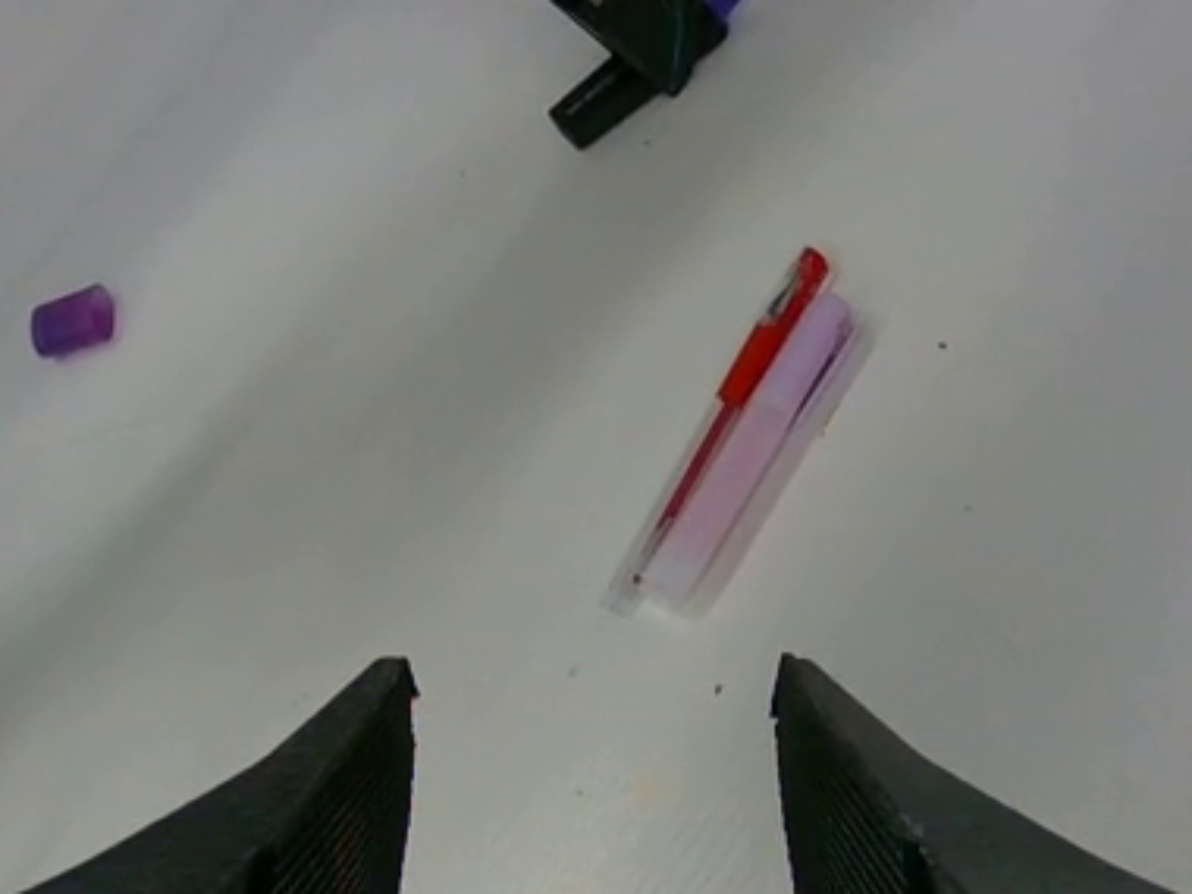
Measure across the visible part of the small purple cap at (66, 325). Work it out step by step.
Physical size ≈ 3.6 cm
Opposite edges: (34, 337), (113, 308)
Size in the image = √((113 - 34)² + (337 - 308)²) = 84 px
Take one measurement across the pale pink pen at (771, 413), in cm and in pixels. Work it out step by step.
Physical size ≈ 11.5 cm
Opposite edges: (658, 596), (842, 301)
Size in the image = √((842 - 658)² + (596 - 301)²) = 348 px
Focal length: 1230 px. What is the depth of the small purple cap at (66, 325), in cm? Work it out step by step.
Distance = focal length × physical size / size in the image = 1230 × 3.6 / 84 = 52.7 cm
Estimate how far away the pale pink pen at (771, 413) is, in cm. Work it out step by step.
Distance = focal length × physical size / size in the image = 1230 × 11.5 / 348 = 40.6 cm
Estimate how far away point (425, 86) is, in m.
0.524
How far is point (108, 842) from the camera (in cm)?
42.2
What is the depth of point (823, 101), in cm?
46.2
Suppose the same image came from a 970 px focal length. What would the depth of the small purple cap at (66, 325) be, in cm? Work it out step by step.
Distance = focal length × physical size / size in the image = 970 × 3.6 / 84 = 41.6 cm
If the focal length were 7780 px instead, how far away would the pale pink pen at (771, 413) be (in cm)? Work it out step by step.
Distance = focal length × physical size / size in the image = 7780 × 11.5 / 348 = 257.1 cm
